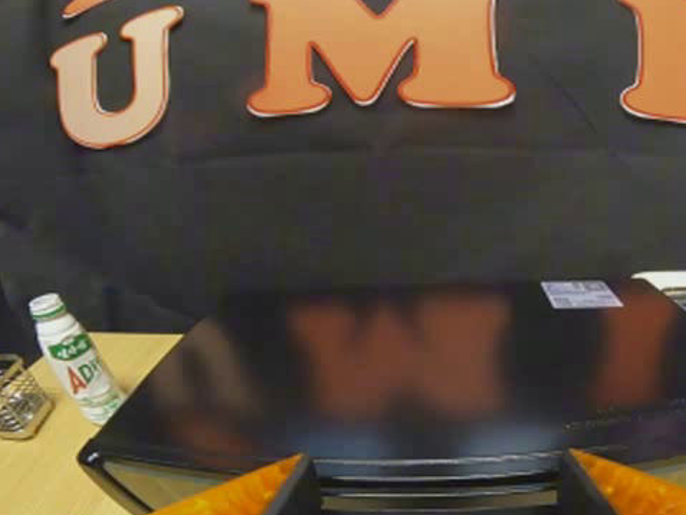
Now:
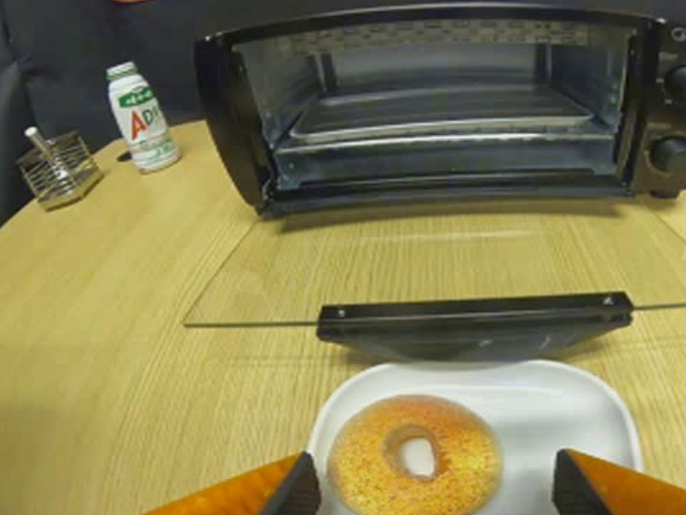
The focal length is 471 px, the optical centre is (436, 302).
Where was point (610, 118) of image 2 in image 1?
hidden
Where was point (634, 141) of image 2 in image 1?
hidden
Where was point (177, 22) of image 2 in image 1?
[140, 187]
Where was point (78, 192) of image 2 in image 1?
[29, 428]
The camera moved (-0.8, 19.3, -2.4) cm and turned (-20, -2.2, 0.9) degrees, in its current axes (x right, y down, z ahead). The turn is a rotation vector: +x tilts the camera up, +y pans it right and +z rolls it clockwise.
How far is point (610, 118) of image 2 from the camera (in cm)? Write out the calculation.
In image 1: hidden, so can't triangulate
Depth by eye ≈ 30.8 cm
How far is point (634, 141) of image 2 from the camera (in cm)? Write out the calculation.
In image 1: hidden, so can't triangulate
Depth by eye ≈ 30.0 cm
